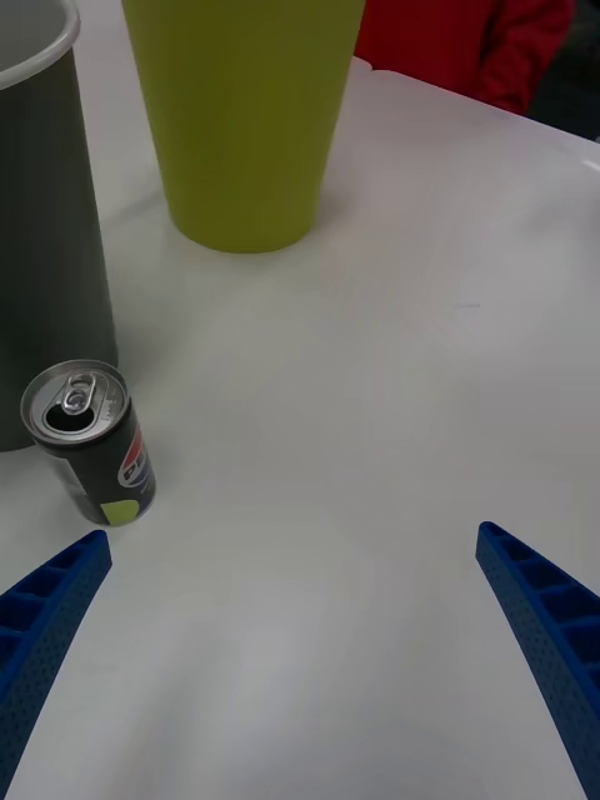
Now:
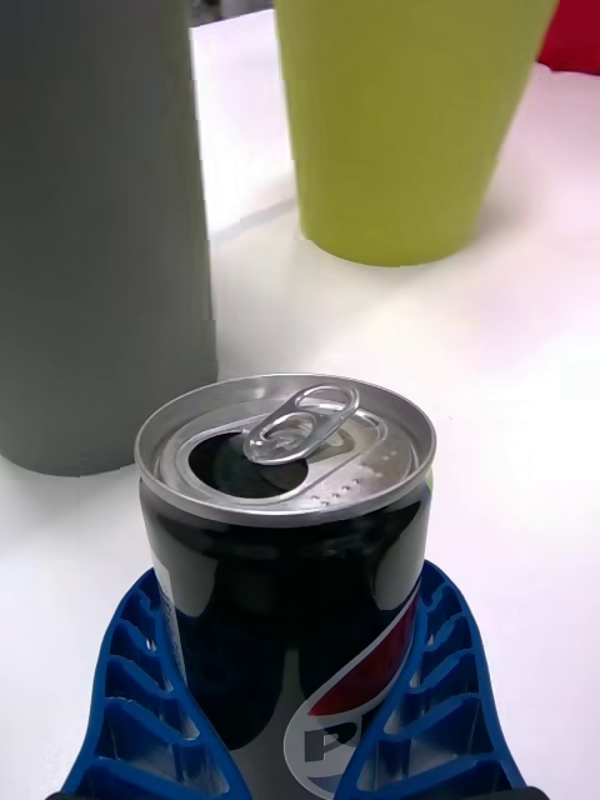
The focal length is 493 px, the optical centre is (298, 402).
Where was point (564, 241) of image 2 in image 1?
[382, 227]
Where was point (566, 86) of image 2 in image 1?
[385, 86]
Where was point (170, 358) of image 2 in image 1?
[82, 343]
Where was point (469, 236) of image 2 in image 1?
[310, 225]
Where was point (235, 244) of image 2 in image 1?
[112, 234]
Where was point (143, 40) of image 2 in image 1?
[59, 123]
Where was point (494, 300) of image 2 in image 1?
[331, 278]
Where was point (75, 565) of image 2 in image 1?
[22, 513]
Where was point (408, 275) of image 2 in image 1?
[264, 259]
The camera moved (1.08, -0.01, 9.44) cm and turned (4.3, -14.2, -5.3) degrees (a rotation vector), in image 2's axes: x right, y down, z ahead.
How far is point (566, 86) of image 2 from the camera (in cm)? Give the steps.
In image 1: (385, 86)
Lens distortion: small
With the camera's turn undone = (385, 86) rotated by (-4.3, 14.2, 5.3) degrees = (542, 127)
Parallax in y = 127 − 86 = 41 px
Pixels from centre = 127 − 402 = -275 px
Depth = (focal length × move down − pixels from centre × move ahead) / parallax = (493 × (-0.01) − (-275) × 9.44) / 41 = (-4.93 − (-2596)) / 41 = 2591.07 / 41 = 63.2 cm
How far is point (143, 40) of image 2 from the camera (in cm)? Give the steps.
In image 1: (59, 123)
Lens distortion: small
With the camera's turn undone = (59, 123) rotated by (-4.3, 14.2, 5.3) degrees = (223, 175)
Parallax in y = 175 − 40 = 135 px
Pixels from centre = 175 − 402 = -227 px
Depth = (focal length × move down − pixels from centre × move ahead) / parallax = (493 × (-0.01) − (-227) × 9.44) / 135 = (-4.93 − (-2142.88)) / 135 = 2137.95 / 135 = 15.8 cm
